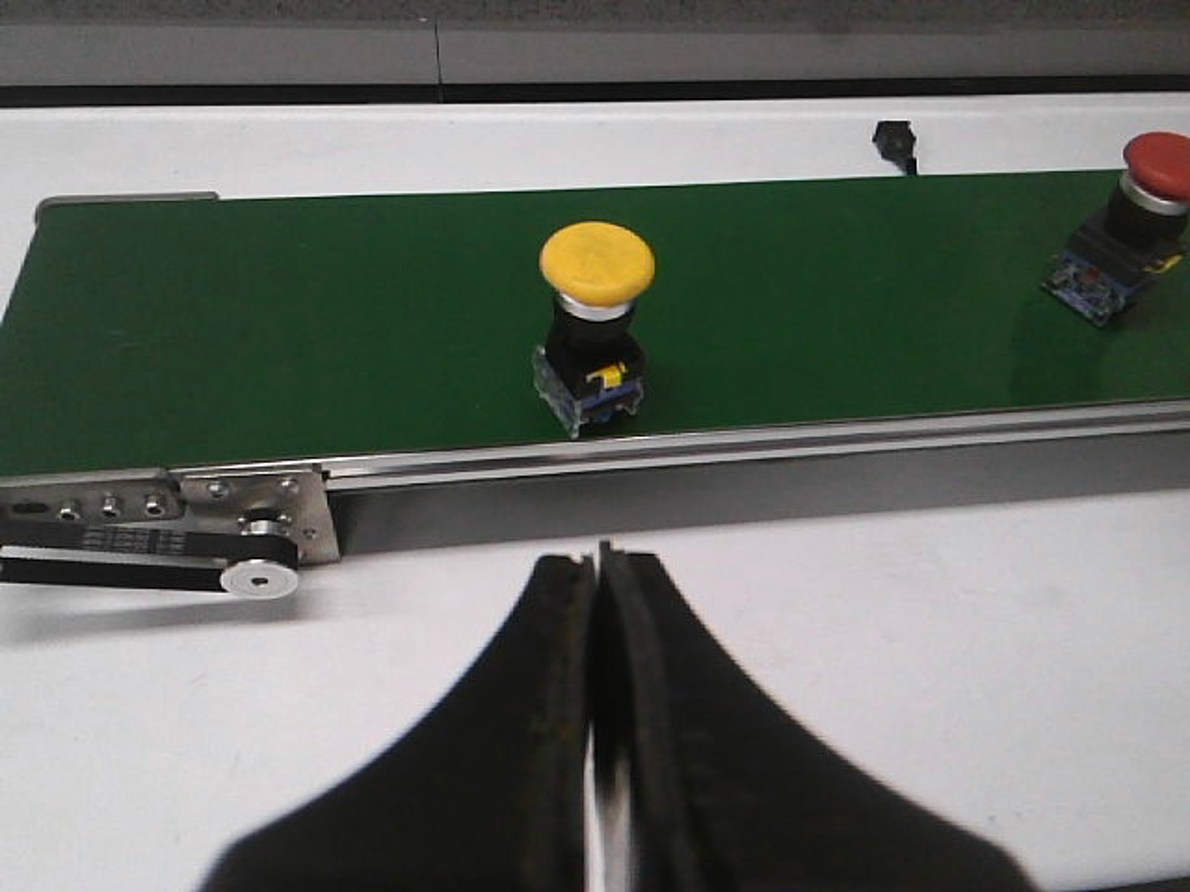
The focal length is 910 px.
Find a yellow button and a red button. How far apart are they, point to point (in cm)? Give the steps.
Yellow button: at (601, 264), depth ~ 30.2 cm
Red button: at (1159, 157), depth ~ 36.4 cm
Offset across the image ~ 22.7 cm
Depth offset = 36.4 - 30.2 = 6.2 cm
Straight-line distance = sqrt(offset across the image**2 + depth offset**2) = sqrt(22.7**2 + 6.2**2) = 23.5 cm
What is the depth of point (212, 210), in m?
0.41
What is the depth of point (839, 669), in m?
0.37
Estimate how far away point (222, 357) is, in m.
0.36
